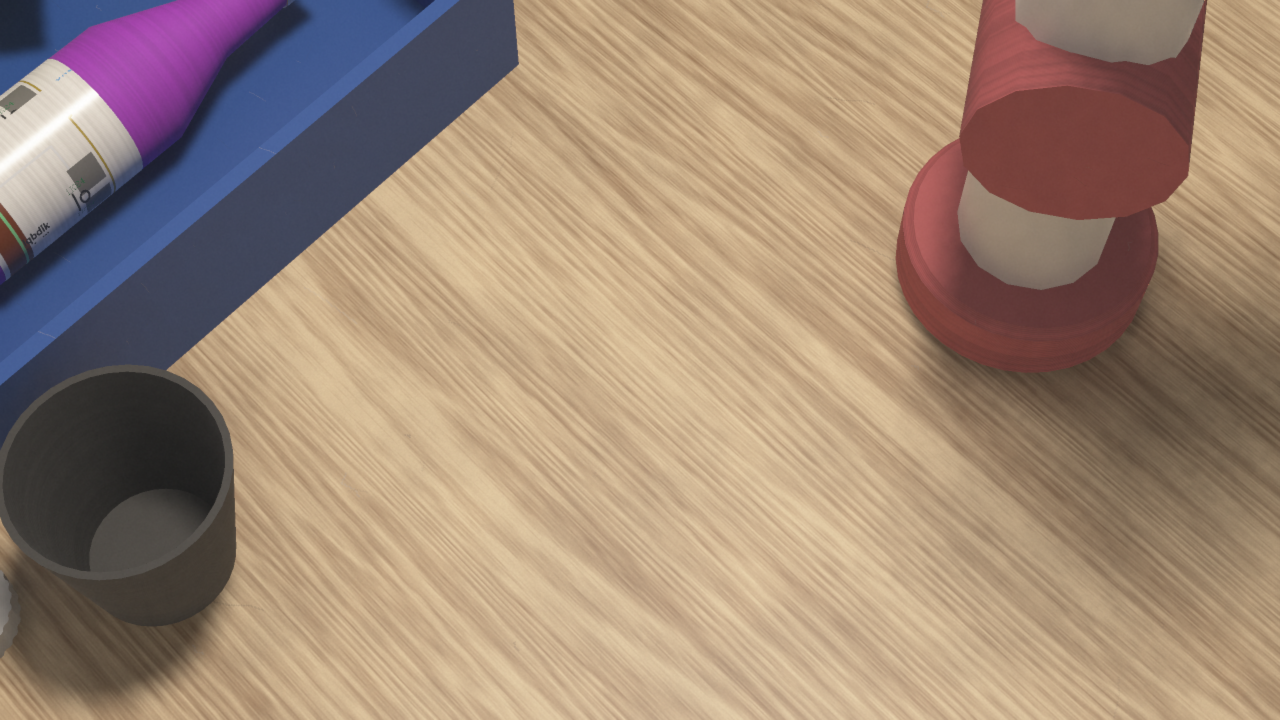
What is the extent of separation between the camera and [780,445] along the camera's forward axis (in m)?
0.828

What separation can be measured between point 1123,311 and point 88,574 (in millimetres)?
418

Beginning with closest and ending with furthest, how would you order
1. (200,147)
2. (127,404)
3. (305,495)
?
(127,404) < (305,495) < (200,147)

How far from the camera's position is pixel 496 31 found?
883 mm

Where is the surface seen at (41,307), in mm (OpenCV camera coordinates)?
(-253, -22, 855)

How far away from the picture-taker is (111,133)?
2.755 ft

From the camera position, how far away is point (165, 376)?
0.752 metres

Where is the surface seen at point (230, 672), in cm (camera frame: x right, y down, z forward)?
(-15.9, 12.1, 78.2)

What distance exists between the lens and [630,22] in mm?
930

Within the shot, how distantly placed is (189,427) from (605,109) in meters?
0.249

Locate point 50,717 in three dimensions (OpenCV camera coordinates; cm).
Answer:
(-22.6, 13.7, 77.4)

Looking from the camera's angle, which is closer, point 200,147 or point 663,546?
point 663,546

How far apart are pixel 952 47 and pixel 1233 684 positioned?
12.45 inches

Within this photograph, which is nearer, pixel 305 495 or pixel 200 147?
pixel 305 495

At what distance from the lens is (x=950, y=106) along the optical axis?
2.979 feet

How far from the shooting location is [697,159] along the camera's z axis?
894 mm

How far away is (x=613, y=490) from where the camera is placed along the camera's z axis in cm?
81.9

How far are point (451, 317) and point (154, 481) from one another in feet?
0.462

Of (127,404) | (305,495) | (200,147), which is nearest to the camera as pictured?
(127,404)

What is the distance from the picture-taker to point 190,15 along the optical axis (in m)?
0.868

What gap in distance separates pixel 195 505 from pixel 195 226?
11.2 cm

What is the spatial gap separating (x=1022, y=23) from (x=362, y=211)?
1.030 feet
